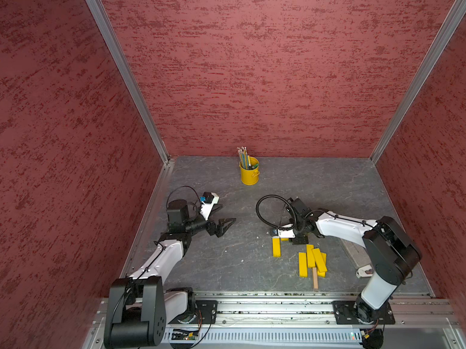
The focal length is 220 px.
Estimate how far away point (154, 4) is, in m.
0.72
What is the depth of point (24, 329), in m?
0.52
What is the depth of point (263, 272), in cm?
84.5
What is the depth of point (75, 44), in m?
0.66
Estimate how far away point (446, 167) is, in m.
0.79
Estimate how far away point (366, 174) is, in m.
1.18
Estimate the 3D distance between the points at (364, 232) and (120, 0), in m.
1.03
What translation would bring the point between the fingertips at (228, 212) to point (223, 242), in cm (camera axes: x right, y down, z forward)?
-3.7, 14.1, 8.6
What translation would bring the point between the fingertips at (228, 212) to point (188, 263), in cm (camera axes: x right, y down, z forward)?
-16.6, 20.9, 3.4
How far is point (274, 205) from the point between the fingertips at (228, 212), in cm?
28.2
